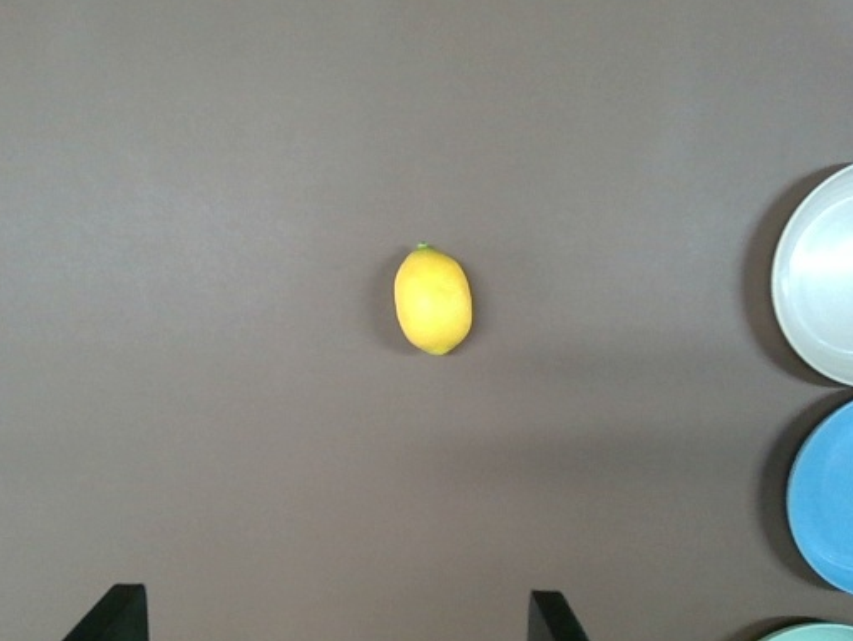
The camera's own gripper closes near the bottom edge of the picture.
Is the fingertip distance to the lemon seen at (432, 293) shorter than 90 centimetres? Yes
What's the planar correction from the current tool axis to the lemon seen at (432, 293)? 5.1 centimetres right; 9.7 centimetres up
